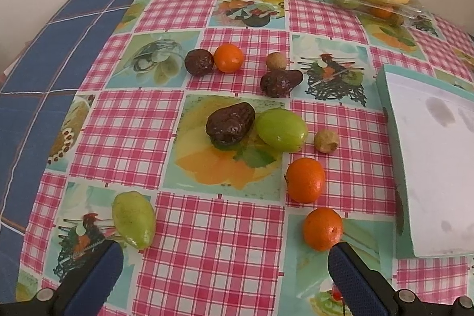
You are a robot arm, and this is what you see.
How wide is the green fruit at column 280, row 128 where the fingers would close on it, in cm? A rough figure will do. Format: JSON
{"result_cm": 5}

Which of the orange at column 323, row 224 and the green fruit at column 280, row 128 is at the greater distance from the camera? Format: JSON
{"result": "green fruit"}

